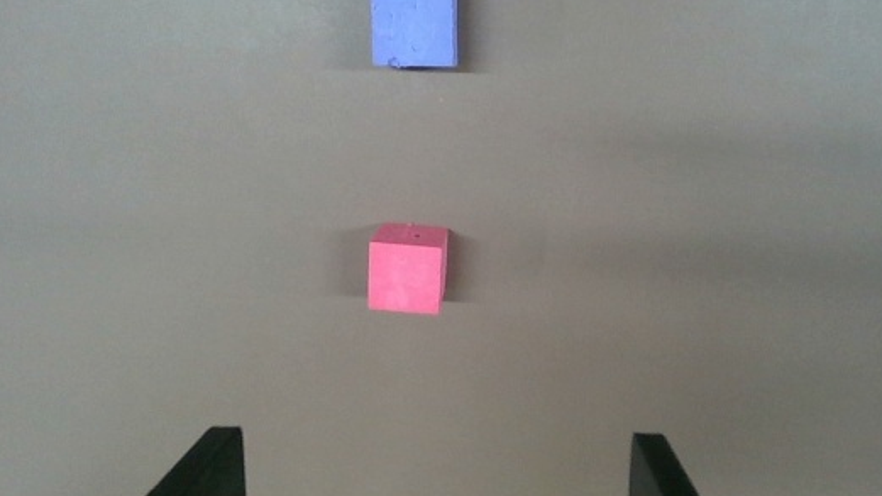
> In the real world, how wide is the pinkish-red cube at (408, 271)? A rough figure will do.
0.06 m
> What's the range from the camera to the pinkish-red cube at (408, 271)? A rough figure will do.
0.54 m
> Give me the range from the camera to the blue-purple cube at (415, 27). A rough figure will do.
0.49 m
